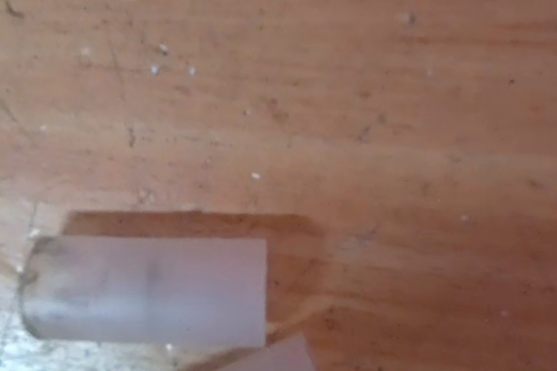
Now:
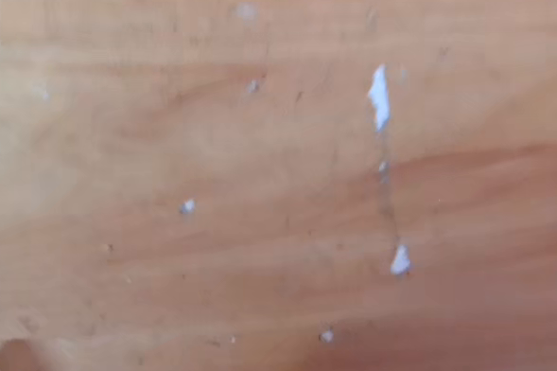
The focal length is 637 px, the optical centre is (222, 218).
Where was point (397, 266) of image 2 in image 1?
out of view
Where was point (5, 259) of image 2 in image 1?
[254, 9]
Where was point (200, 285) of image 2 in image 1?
[533, 99]
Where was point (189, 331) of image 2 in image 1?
[501, 161]
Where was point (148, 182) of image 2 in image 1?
out of view
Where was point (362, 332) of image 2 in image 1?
out of view
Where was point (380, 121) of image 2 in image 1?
out of view
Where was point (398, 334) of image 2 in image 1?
out of view
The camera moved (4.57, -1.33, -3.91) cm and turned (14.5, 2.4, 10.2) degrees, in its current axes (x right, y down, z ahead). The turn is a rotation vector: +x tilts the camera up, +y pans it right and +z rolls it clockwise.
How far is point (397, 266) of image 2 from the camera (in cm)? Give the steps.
Match in image 1: out of view, so can't triangulate
Estimated depth ≈ 13.6 cm
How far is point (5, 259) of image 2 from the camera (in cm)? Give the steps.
Match in image 1: (254, 9)
Lens distortion: small, but non-square pixels can throw off triangulation
Estimated depth ≈ 14.1 cm
